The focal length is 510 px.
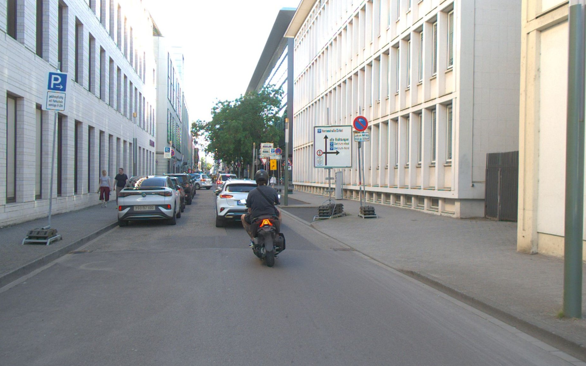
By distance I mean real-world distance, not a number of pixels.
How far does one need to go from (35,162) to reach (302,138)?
3208cm

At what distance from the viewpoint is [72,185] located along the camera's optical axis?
20.9m

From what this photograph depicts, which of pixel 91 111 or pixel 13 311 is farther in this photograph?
pixel 91 111

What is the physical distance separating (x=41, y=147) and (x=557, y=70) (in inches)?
626

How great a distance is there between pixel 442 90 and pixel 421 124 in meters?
2.57

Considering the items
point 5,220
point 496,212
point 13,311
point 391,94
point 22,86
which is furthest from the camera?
point 391,94

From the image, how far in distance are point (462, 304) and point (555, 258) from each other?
3412 millimetres

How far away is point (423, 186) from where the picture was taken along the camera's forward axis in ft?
65.9

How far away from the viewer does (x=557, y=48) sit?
9458mm

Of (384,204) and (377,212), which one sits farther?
(384,204)

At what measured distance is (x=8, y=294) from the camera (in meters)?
7.30

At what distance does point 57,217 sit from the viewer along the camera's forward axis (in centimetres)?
1874

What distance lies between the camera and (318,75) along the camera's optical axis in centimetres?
4052

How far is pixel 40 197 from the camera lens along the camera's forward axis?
58.1 feet

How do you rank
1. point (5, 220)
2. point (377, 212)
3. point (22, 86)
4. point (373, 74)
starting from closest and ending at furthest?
point (5, 220)
point (22, 86)
point (377, 212)
point (373, 74)

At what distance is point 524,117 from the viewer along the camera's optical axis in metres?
10.3

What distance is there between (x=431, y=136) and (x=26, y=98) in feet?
46.6

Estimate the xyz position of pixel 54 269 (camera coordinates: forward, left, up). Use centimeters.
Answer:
(934, 434, -149)

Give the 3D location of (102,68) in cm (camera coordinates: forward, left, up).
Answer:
(2726, 1009, 578)

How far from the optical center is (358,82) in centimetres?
3016

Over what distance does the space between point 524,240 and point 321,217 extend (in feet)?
32.8

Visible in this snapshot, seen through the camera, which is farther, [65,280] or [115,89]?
[115,89]

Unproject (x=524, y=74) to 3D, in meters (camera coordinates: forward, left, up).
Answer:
(10.29, -4.63, 2.07)
